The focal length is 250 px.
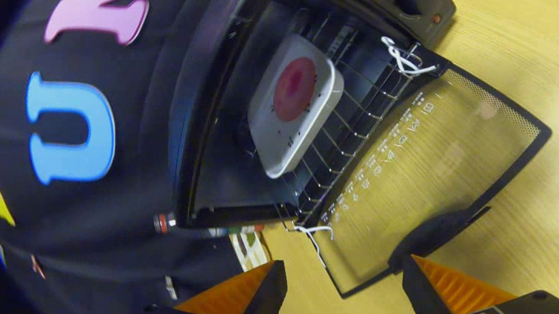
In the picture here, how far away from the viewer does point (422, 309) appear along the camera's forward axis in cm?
8.6

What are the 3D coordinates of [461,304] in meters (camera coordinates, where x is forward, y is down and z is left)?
(0.064, 0.075, -0.071)

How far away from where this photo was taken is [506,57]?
0.463 ft

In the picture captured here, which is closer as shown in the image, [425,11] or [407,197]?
[425,11]

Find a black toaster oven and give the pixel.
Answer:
(207, 75)

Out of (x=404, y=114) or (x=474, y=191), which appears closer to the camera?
(x=474, y=191)

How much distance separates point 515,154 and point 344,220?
0.220 m

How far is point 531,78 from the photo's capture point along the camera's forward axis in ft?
0.397

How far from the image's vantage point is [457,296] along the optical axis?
2.78 inches

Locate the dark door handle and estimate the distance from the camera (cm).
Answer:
[440, 232], 18.7 cm

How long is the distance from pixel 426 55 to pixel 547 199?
18.9 cm

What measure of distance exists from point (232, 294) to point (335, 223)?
0.227 m

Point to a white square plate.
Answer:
(275, 141)

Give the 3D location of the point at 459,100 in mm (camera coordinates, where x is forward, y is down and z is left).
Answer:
(184, -65, -169)

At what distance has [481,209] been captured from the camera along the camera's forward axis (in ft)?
0.517

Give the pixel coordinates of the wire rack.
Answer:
(355, 113)

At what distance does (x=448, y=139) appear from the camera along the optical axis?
19.4 cm

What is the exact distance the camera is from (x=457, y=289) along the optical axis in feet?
0.250

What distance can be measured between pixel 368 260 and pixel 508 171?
196mm

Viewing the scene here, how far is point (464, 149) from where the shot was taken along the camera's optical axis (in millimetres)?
179

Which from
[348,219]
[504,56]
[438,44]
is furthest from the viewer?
[348,219]
